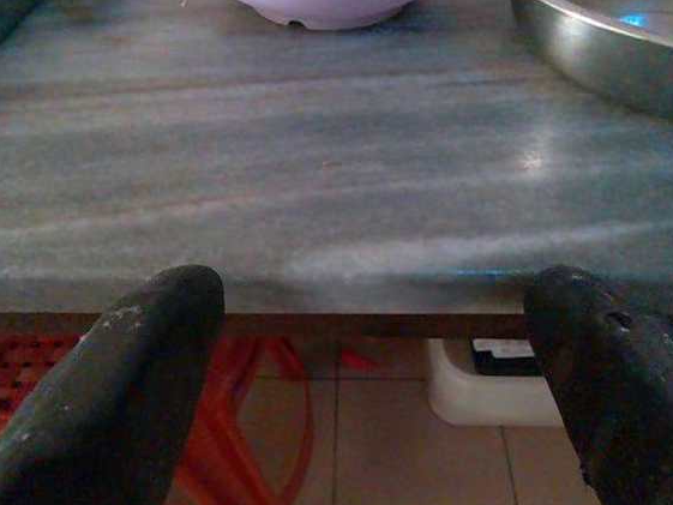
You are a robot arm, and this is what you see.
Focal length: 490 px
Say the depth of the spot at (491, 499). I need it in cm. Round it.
About 75cm.

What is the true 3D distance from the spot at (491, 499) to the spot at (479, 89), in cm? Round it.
About 76cm.

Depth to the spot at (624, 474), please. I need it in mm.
About 67mm.

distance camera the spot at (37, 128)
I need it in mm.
About 146mm.

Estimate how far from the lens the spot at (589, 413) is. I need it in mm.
About 75mm.

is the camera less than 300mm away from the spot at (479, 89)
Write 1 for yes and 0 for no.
1

